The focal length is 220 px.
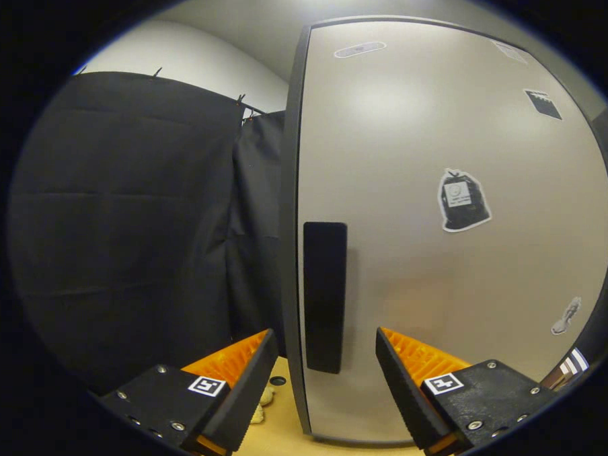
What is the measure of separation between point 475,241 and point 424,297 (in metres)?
0.07

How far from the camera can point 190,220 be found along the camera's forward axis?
866 millimetres

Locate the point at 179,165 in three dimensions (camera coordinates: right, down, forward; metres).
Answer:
(-0.554, -0.314, 0.795)

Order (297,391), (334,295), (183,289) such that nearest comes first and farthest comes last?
(334,295) → (297,391) → (183,289)

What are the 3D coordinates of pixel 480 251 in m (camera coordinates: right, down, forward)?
(0.144, 0.021, 0.132)

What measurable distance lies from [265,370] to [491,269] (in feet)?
0.63

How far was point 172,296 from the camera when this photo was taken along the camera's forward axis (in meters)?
0.72

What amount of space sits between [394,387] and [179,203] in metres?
0.97

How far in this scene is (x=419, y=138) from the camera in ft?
0.51

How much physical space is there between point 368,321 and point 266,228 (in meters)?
0.86

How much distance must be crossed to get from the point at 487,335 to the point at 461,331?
33mm

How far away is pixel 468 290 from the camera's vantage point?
0.446ft

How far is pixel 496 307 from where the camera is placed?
120mm

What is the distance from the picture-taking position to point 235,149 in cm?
104.0

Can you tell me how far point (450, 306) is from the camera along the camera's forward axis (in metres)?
0.14

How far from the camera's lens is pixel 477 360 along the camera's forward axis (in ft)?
0.39

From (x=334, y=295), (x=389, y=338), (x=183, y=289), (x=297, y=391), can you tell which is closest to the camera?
(x=389, y=338)

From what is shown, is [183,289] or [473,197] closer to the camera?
[473,197]

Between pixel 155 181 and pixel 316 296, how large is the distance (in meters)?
0.84

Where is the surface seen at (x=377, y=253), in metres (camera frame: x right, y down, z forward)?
(0.063, 0.025, 0.176)

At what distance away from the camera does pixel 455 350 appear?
13.5 centimetres

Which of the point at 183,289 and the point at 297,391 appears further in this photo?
the point at 183,289
